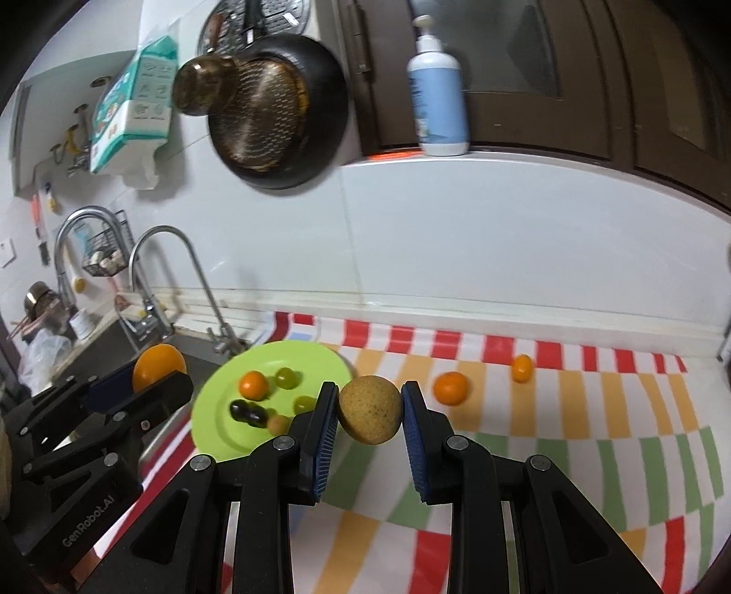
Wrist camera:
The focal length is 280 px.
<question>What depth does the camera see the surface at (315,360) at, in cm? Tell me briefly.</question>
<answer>Estimated at 37.9 cm.</answer>
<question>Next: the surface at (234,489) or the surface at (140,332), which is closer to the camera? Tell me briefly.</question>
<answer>Looks like the surface at (234,489).</answer>
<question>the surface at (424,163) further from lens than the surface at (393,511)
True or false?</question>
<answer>true</answer>
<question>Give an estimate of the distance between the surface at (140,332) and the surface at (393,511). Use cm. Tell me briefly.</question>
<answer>It comes to 61.4 cm.</answer>
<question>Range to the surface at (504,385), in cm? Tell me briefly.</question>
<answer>About 31.0 cm.</answer>
